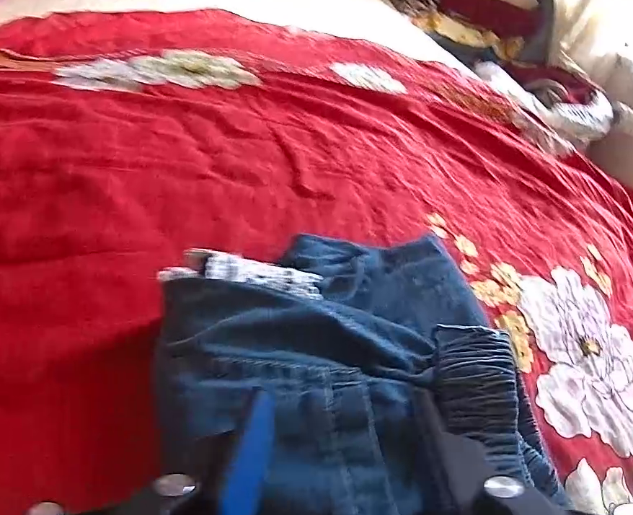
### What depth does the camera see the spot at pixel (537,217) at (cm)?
about 40.7 cm

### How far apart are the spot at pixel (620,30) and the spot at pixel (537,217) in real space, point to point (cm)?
about 170.2 cm

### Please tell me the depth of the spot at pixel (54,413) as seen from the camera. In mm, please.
about 155 mm

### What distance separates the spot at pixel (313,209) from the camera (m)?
about 0.301 m

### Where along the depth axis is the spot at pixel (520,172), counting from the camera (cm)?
about 46.5 cm

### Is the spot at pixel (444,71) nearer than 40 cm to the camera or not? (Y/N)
N

